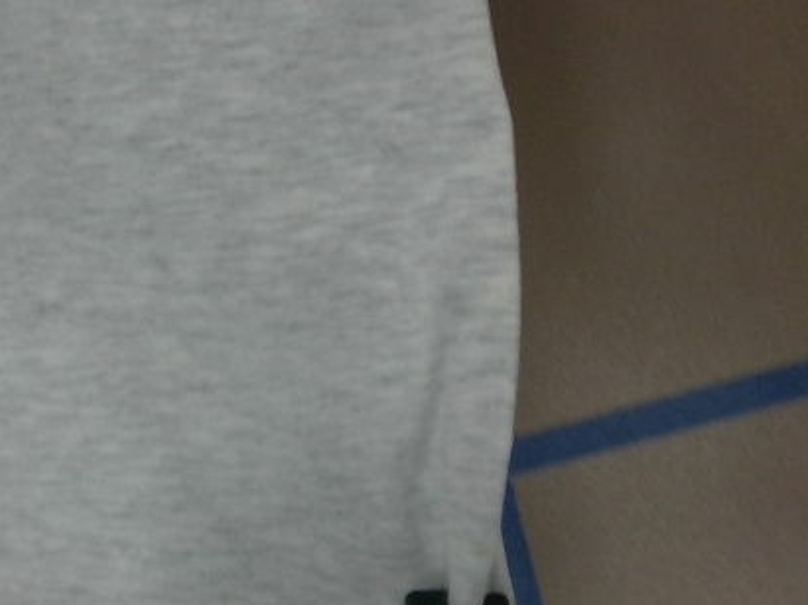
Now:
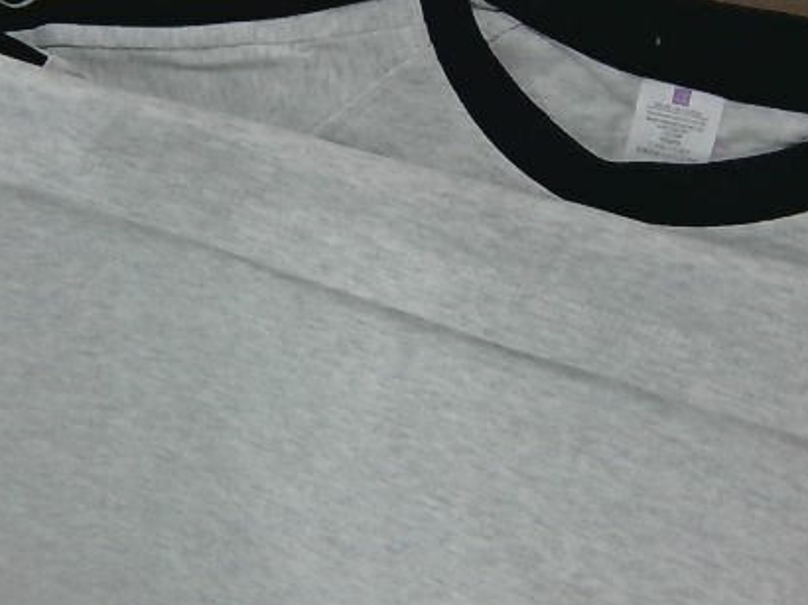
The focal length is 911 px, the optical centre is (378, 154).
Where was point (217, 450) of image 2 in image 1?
out of view
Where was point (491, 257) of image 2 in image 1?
out of view
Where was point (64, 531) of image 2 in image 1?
out of view
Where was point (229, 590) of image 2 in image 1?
out of view
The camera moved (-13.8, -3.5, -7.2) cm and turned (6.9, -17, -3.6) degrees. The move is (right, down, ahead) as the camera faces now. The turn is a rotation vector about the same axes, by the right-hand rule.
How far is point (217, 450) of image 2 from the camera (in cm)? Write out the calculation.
In image 1: out of view, so can't triangulate
Estimated depth ≈ 33.8 cm
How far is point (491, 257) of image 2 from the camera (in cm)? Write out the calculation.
In image 1: out of view, so can't triangulate
Estimated depth ≈ 29.2 cm
